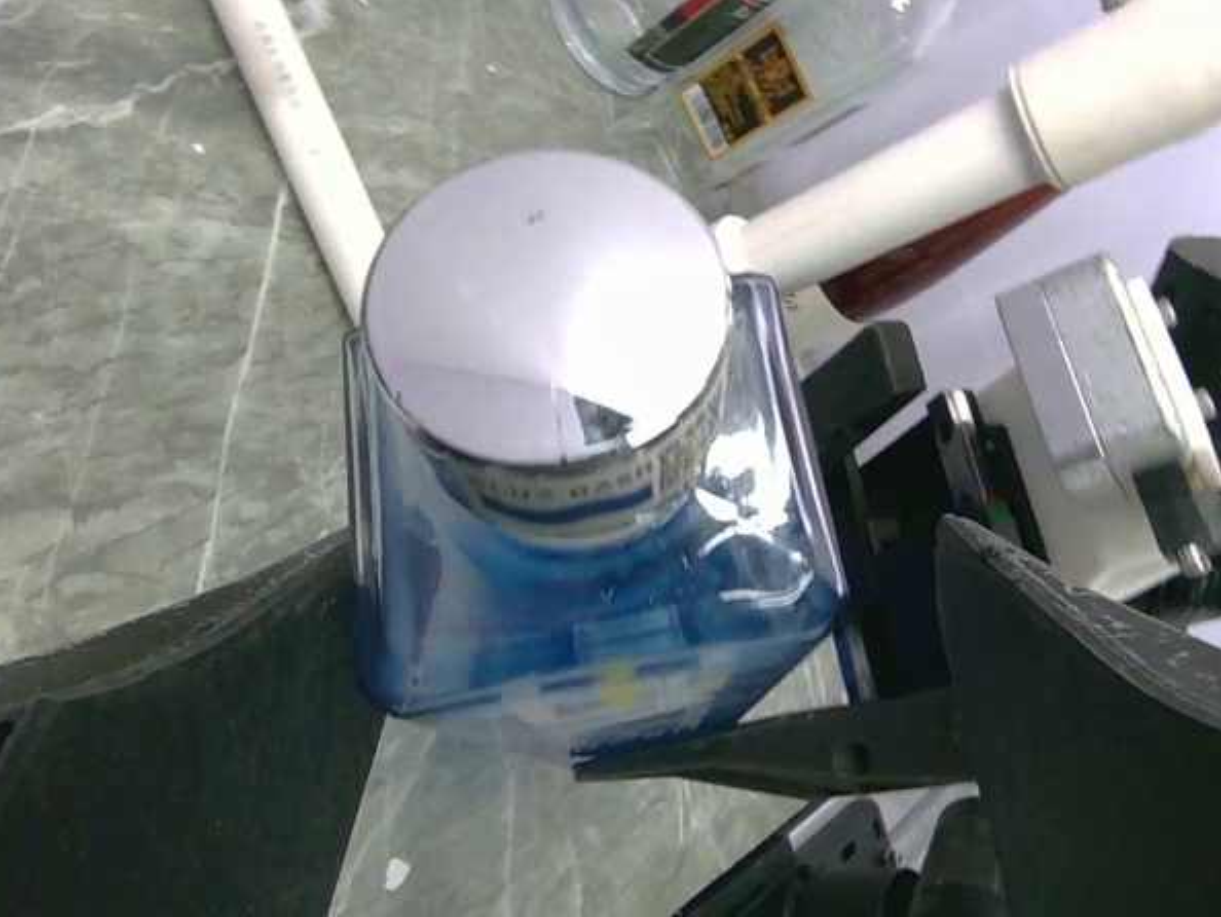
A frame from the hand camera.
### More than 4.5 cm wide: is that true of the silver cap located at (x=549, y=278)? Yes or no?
no

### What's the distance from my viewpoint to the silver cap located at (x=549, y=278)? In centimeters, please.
Estimated at 7.9 cm.

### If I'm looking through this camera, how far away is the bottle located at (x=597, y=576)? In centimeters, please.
10.3 cm or so.

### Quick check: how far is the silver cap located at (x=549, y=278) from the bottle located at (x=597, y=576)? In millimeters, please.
Straight line: 39 mm.

